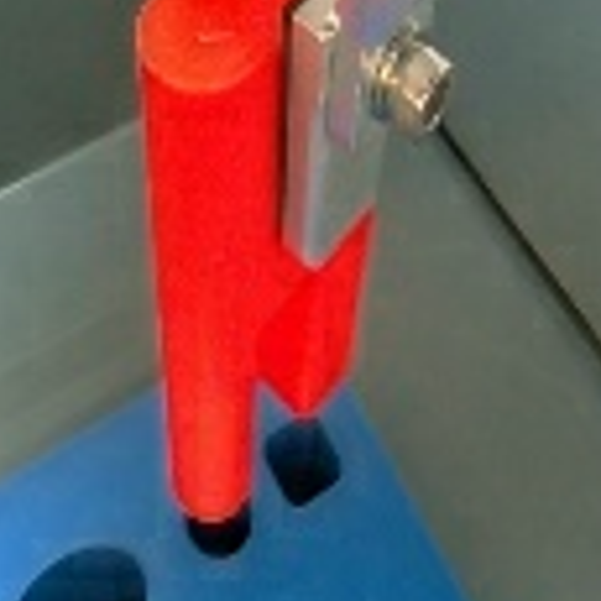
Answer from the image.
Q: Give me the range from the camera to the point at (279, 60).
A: It's 12.2 centimeters away.
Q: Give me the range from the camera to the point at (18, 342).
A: It's 35.0 centimeters away.
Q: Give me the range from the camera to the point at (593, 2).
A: It's 37.4 centimeters away.
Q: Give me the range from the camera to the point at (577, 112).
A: It's 37.9 centimeters away.
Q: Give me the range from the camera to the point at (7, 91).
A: It's 37.0 centimeters away.
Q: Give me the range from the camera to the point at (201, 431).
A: It's 17.0 centimeters away.
